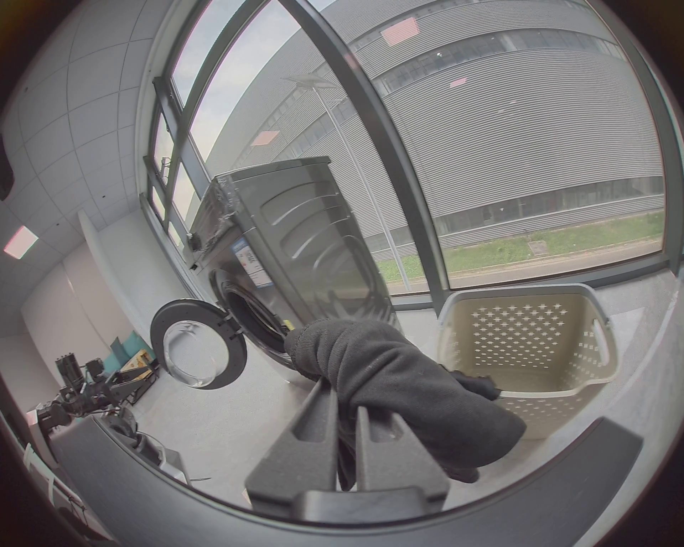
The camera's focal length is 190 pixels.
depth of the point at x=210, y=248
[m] 0.412 metres
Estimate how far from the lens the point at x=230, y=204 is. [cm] 29.6 centimetres
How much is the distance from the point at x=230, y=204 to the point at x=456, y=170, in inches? 29.6 inches
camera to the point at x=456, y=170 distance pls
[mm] 585 millimetres
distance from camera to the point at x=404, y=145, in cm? 62.7 centimetres
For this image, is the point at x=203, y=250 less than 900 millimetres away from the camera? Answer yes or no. yes
